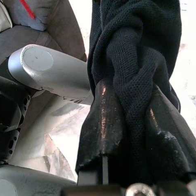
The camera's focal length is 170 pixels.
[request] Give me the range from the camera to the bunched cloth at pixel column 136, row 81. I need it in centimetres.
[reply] ~6.5cm
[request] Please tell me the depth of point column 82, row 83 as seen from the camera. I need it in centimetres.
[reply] ~32.3cm
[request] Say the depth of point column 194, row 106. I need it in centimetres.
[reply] ~76.0cm
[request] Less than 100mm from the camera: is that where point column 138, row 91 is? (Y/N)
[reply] Y
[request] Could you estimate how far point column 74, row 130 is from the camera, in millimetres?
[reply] ~962mm
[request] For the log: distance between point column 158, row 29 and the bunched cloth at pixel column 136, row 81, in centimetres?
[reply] ~4.6cm
